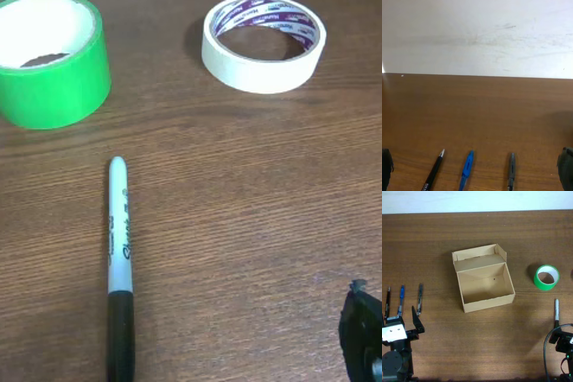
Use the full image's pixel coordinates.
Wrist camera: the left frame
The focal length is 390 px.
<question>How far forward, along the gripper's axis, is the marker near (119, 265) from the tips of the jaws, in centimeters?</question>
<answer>Around 8.7cm to go.</answer>
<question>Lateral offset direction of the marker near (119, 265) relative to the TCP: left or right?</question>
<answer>Pretty sure it's left.</answer>
